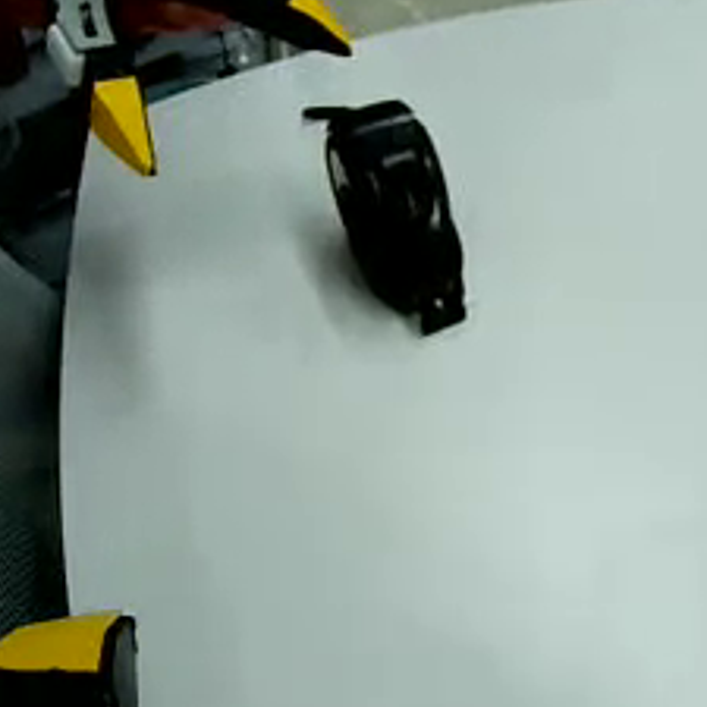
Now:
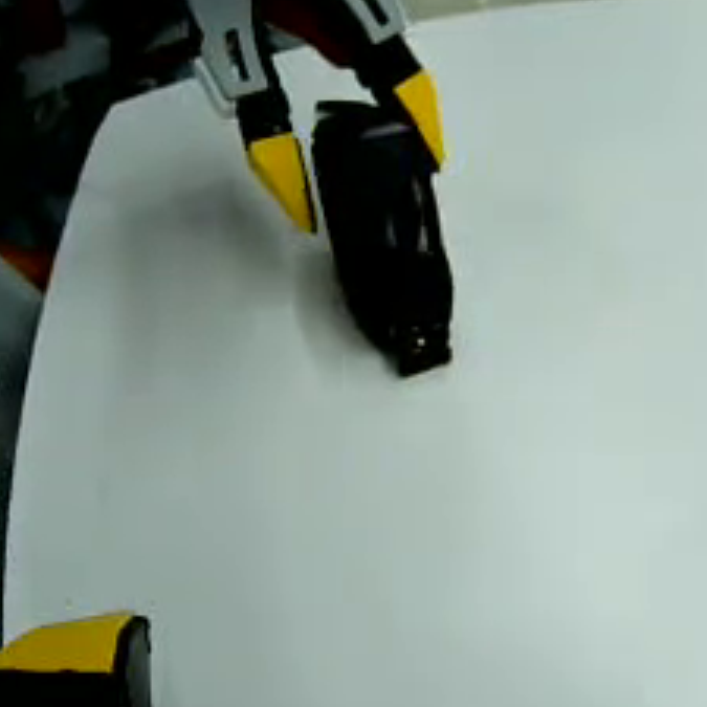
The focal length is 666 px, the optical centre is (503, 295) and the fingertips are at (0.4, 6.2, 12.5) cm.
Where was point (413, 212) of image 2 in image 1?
[427, 187]
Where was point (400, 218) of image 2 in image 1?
[417, 193]
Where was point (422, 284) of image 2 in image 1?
[437, 253]
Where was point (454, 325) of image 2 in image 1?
[466, 286]
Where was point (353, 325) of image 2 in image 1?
[371, 294]
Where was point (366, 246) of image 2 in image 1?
[379, 222]
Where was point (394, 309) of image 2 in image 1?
[413, 277]
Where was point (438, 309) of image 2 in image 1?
[451, 273]
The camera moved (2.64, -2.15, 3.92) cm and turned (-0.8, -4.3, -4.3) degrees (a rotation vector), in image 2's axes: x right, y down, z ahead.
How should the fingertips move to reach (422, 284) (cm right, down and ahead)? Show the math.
Match in image 1: (437, 253)
Lens distortion: small
Without the rotation = (437, 253) rotated by (0.8, 4.3, 4.3) degrees = (491, 241)
Parallax in x = 491 − 422 = 69 px
Pixels from centre = 491 − 503 = -12 px
Depth = (focal length × move right − pixels from centre × move ahead) ÷ parallax = (666 × 2.64 − (-12) × 3.92) ÷ 69 = (1758.24 − (-47.04)) ÷ 69 = 1805.28 ÷ 69 = 26.2 cm
Right of the camera = (x − centre x) × depth ÷ focal length = (422 − 503) × 26.2 ÷ 666 = -3.2 cm
Down from the camera = (y − centre y) × depth ÷ focal length = (284 − 295) × 26.2 ÷ 666 = -0.4 cm
From the fingertips = (right, down, depth) − fingertips = (-3.2, -0.4, 26.2) − (0.4, 6.2, 12.5) = (-3.6, -6.6, 13.7) cm
Between the fingers? no
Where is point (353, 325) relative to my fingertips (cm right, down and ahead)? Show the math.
Match in image 1: (371, 294)
Lens distortion: small
Without the rotation = (371, 294) rotated by (0.8, 4.3, 4.3) degrees = (423, 277)
Parallax in x = 423 − 353 = 70 px
Pixels from centre = 423 − 503 = -80 px
Depth = (focal length × move right − pixels from centre × move ahead) ÷ parallax = (666 × 2.64 − (-80) × 3.92) ÷ 70 = (1758.24 − (-313.6)) ÷ 70 = 2071.84 ÷ 70 = 29.6 cm
Right of the camera = (x − centre x) × depth ÷ focal length = (353 − 503) × 29.6 ÷ 666 = -6.7 cm
Down from the camera = (y − centre y) × depth ÷ focal length = (325 − 295) × 29.6 ÷ 666 = 1.3 cm
From the fingertips = (right, down, depth) − fingertips = (-6.7, 1.3, 29.6) − (0.4, 6.2, 12.5) = (-7.1, -4.9, 17.1) cm
Between the fingers? no
